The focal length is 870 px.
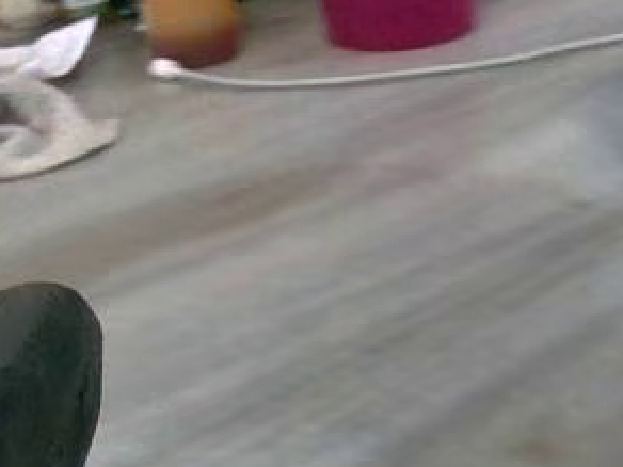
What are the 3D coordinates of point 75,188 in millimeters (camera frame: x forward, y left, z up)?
(345, 93, 17)

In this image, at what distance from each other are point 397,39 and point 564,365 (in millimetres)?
277

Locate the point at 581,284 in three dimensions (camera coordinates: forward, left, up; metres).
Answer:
(0.242, -0.076, -0.015)

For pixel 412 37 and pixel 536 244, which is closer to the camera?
pixel 536 244

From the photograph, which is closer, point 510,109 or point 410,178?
point 410,178

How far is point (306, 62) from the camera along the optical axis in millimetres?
454

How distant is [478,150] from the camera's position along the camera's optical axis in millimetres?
334

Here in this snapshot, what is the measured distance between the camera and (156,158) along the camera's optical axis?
36.3cm

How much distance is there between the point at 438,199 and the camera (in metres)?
0.30

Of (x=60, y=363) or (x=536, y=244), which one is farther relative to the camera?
(x=536, y=244)

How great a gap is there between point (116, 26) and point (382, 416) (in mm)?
415

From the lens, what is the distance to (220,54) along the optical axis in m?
0.47

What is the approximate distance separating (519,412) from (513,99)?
0.21 meters

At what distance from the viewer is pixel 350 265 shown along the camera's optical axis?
0.27m

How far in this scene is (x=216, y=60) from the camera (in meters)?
0.47

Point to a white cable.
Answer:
(570, 47)

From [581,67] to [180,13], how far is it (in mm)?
202

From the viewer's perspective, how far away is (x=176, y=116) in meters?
0.41
